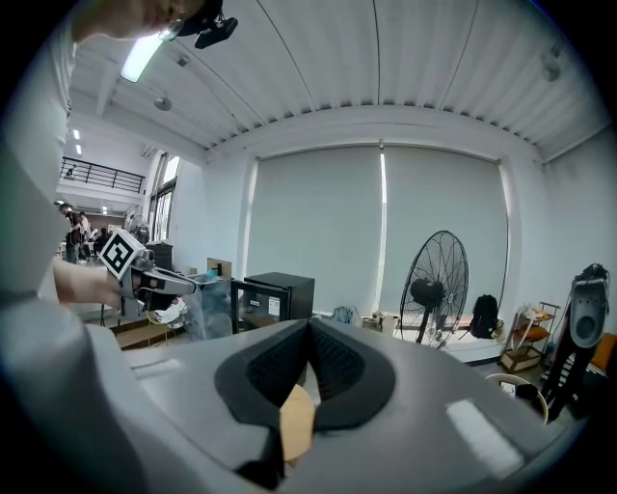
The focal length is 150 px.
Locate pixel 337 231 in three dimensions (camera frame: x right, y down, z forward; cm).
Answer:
(32.7, -18.7, 158.4)

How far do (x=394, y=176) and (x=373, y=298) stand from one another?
4.478ft

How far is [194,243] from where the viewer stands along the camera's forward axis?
2140mm

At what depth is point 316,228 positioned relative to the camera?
5.443ft

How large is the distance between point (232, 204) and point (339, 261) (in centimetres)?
160.3

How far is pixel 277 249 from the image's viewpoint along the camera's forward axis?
182.2 cm

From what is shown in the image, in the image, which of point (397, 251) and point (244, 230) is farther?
point (244, 230)

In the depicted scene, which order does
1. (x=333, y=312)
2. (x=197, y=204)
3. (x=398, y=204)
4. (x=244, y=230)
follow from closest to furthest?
(x=398, y=204) → (x=333, y=312) → (x=244, y=230) → (x=197, y=204)

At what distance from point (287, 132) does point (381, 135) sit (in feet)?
3.572

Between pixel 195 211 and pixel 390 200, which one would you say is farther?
pixel 195 211

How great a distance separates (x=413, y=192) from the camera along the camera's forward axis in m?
1.304

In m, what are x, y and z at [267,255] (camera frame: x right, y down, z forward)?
(-0.534, 0.094, 1.869)

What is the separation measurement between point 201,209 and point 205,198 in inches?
8.45

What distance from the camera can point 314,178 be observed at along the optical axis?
1.655 m

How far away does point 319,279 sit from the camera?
5.447 feet

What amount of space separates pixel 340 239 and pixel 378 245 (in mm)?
407

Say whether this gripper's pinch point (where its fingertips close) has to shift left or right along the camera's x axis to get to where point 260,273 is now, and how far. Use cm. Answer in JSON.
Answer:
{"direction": "left", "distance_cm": 63.5}

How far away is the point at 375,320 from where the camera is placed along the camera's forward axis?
129.8 cm

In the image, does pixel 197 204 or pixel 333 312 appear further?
pixel 197 204

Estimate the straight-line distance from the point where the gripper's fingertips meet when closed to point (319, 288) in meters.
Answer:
1.618

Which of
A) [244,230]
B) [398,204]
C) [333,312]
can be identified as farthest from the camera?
[244,230]

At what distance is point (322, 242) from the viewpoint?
5.389 feet

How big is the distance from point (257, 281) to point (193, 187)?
2652mm

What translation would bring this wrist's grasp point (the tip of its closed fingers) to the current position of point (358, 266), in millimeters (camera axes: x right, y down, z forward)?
(545, 150, 1416)

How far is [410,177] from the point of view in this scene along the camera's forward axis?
130.6cm

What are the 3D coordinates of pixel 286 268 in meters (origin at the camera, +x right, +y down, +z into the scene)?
(-0.267, 0.257, 1.787)

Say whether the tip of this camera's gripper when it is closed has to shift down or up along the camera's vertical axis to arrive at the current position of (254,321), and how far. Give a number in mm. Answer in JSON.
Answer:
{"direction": "down", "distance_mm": 392}
